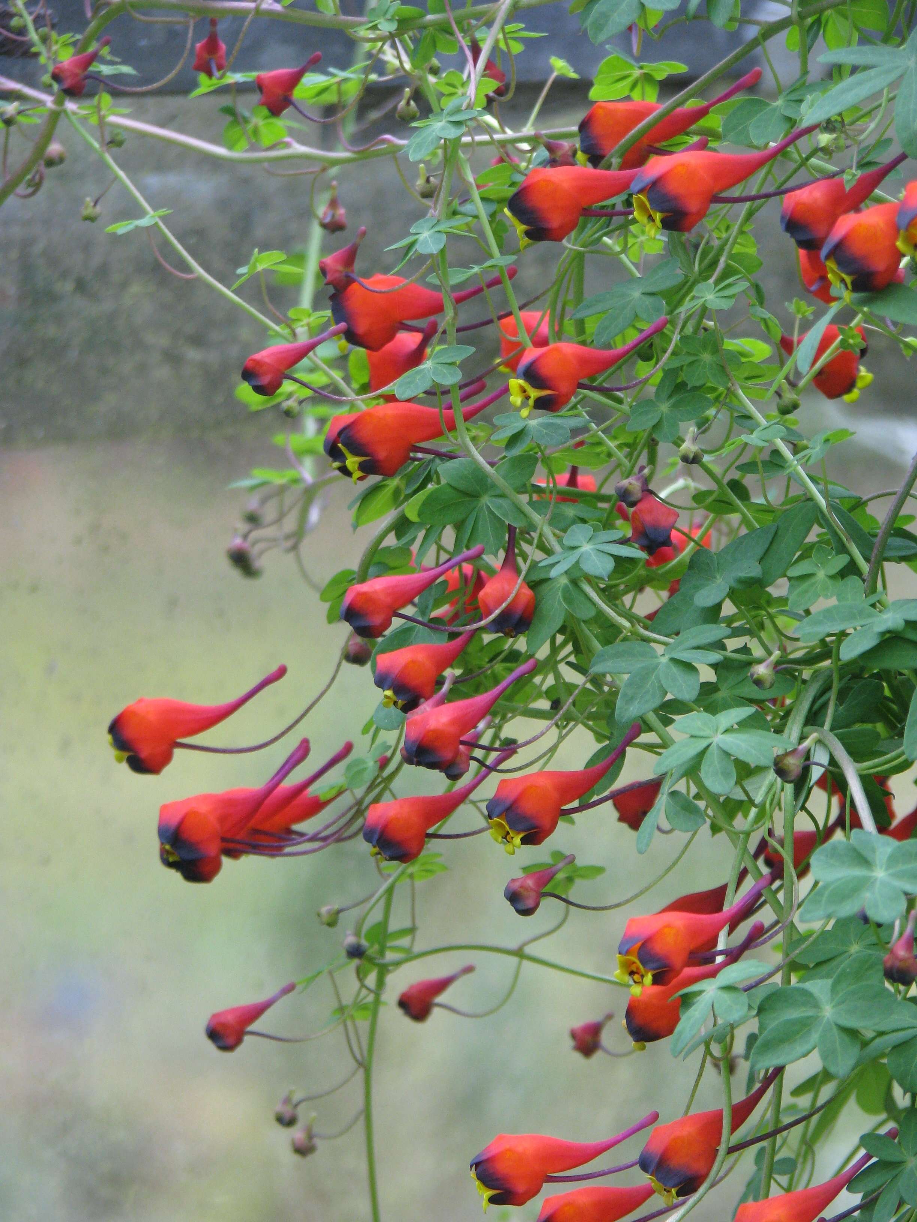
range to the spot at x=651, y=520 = 24.0 cm
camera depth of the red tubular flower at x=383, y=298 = 24.4 cm
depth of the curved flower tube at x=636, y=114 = 23.2 cm
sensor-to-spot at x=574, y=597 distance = 23.5 cm
